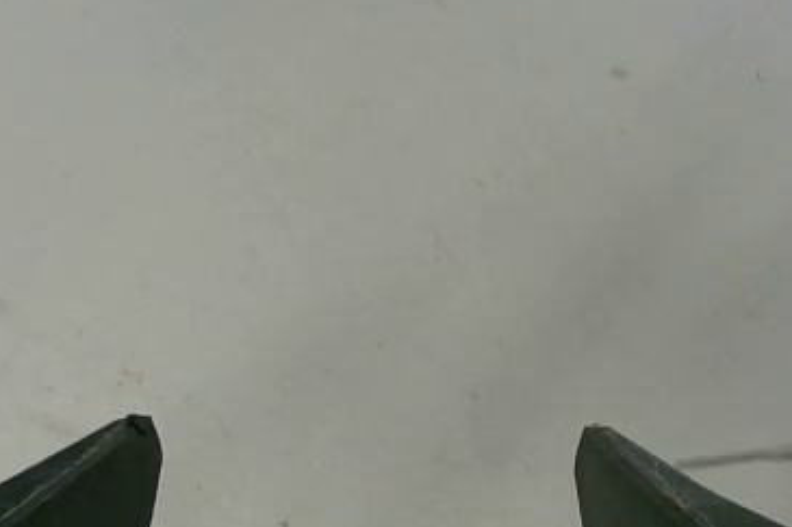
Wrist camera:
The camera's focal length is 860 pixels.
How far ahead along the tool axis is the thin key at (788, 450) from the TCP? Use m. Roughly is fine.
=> 0.19 metres
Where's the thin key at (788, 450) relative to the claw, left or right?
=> right
